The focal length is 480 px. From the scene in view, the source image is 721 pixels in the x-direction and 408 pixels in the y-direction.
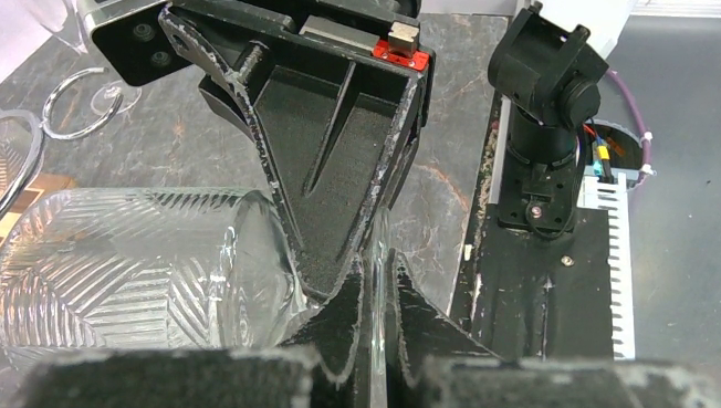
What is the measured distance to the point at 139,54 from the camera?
0.739ft

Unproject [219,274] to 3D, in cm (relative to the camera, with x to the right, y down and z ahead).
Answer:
(-3.9, 2.0, 13.6)

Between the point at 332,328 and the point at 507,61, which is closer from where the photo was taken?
the point at 332,328

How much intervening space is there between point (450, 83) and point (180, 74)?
1.206 feet

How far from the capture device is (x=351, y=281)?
0.12 meters

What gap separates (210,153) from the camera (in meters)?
0.57

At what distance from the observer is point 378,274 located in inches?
4.81

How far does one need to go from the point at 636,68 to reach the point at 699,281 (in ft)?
0.90

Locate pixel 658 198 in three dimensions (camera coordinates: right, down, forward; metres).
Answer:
(0.280, -0.005, 0.432)

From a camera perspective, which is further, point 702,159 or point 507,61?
point 702,159

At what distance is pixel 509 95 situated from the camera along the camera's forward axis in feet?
1.31

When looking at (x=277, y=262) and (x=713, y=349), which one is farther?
(x=713, y=349)

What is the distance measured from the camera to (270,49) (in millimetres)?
176

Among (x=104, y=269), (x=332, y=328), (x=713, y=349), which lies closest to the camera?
(x=332, y=328)

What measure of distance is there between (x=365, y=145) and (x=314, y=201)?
0.03 meters

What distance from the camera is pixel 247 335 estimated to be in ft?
0.47

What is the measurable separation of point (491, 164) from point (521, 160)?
0.04 m

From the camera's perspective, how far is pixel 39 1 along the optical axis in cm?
56.7

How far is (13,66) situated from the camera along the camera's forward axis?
75.0 cm

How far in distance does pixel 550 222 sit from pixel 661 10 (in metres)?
0.38

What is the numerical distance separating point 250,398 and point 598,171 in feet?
1.63

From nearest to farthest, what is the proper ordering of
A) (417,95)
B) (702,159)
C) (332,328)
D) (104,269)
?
(332,328), (104,269), (417,95), (702,159)

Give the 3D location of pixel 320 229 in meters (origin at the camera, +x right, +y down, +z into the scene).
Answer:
(-0.013, 0.008, 0.155)
